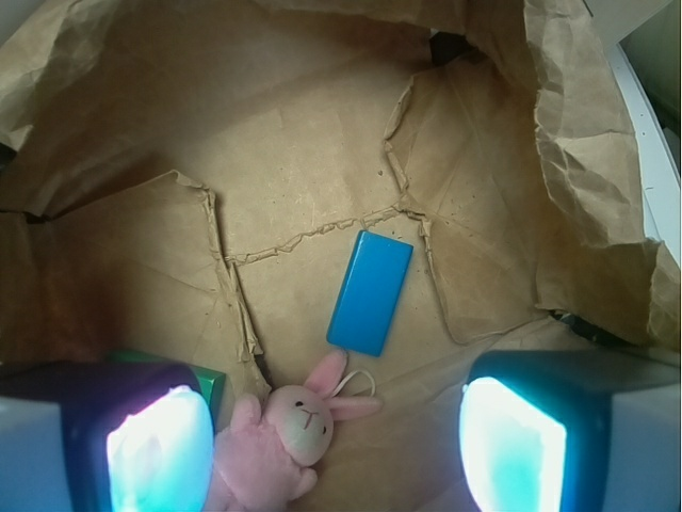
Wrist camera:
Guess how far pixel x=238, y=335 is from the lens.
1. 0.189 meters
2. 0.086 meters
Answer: 1.
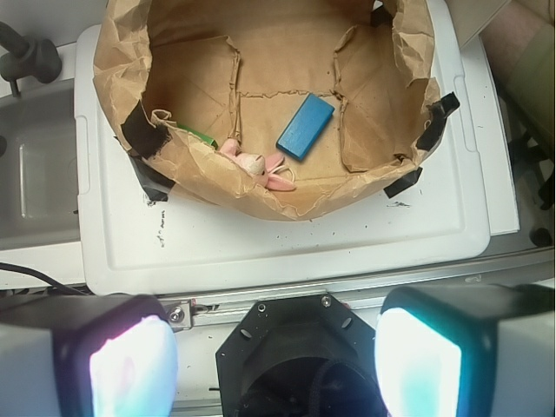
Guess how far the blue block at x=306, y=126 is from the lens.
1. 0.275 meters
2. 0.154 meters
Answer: 1.
